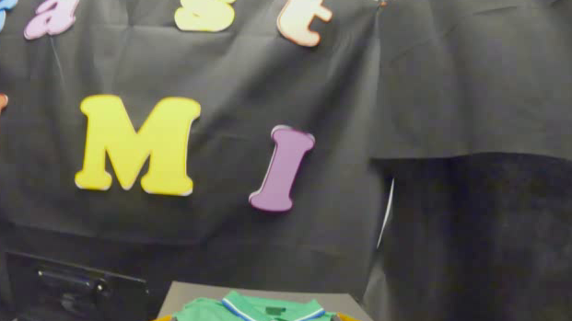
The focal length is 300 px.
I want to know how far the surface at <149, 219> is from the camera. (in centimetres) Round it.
80 centimetres
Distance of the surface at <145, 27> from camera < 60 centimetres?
no
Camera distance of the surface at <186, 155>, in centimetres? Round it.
83 centimetres
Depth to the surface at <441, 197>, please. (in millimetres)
704 millimetres
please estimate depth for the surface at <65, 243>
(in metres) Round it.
0.71 metres
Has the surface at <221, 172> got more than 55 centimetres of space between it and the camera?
yes
